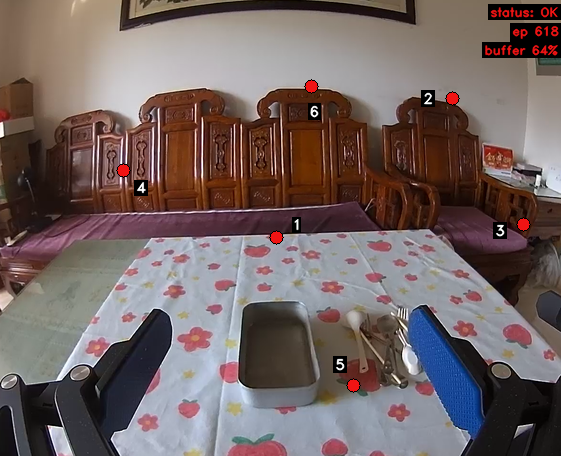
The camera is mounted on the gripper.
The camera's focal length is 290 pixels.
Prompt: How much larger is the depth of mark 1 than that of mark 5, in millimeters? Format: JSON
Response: {"estimate_mm": 539}

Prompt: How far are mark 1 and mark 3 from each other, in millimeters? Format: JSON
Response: {"estimate_mm": 1342}

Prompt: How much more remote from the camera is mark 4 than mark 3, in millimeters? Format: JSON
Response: {"estimate_mm": 363}

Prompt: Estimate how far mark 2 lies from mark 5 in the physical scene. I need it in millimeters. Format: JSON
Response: {"estimate_mm": 1819}

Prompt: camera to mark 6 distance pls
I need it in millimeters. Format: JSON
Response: {"estimate_mm": 1503}

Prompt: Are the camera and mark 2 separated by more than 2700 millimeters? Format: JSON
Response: {"estimate": false}

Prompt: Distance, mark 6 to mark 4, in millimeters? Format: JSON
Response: {"estimate_mm": 1197}

